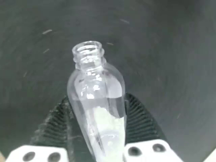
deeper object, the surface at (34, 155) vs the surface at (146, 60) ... surface at (146, 60)
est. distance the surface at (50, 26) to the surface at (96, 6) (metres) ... 0.04
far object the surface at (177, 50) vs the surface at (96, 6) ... surface at (177, 50)
